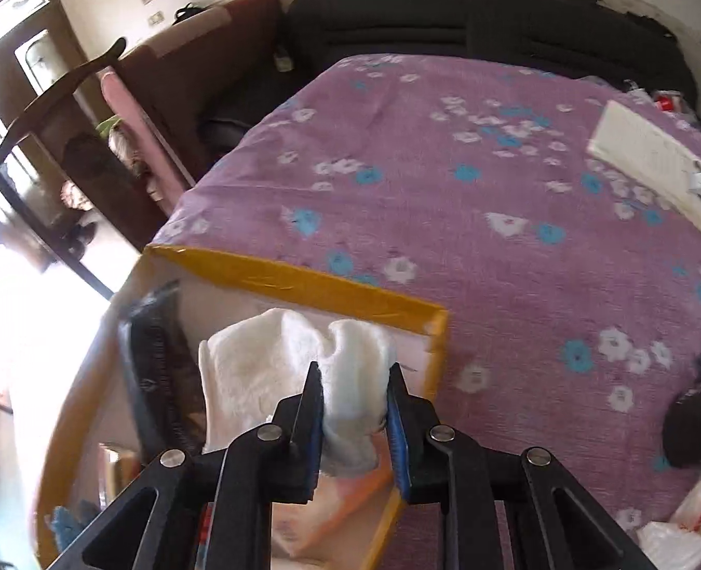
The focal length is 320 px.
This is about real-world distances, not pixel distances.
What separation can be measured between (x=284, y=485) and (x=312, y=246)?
181 millimetres

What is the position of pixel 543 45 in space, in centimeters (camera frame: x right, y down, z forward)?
(71.2, -88.6, 76.1)

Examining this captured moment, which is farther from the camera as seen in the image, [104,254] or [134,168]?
[104,254]

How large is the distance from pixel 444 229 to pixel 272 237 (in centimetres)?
12.9

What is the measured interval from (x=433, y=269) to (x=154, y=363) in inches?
7.26

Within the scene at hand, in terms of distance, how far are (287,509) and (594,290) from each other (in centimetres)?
22.7

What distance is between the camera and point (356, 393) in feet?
0.35

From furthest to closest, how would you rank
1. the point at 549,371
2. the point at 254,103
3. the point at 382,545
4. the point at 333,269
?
the point at 254,103 > the point at 333,269 > the point at 549,371 > the point at 382,545

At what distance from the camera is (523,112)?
0.974 ft

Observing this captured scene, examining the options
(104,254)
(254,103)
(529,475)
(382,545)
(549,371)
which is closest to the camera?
(529,475)

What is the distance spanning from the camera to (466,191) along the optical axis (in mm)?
239

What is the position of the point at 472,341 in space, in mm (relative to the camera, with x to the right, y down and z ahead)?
(72, 33, 175)

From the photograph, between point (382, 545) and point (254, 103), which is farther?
point (254, 103)

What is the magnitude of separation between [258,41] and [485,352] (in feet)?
5.16

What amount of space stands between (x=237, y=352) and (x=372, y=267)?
0.352 feet

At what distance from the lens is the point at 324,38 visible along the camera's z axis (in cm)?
108.0

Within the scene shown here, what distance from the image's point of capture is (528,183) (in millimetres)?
233

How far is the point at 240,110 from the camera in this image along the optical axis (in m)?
1.02

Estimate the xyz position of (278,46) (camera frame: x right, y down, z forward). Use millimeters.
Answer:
(-340, -1127, 1170)

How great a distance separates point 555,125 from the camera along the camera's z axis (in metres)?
0.28

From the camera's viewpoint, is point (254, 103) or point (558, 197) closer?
point (558, 197)

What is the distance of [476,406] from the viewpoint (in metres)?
0.15

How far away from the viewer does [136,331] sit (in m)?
0.17
